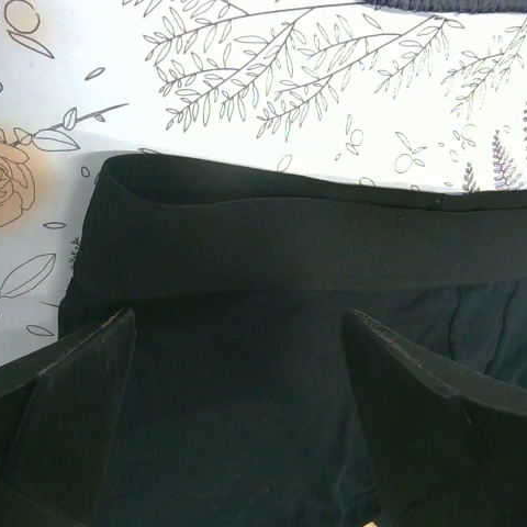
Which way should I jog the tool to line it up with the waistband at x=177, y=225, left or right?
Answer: left
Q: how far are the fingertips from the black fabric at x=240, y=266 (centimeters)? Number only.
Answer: 1.9
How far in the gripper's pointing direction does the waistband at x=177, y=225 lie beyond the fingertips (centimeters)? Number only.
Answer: 1.8
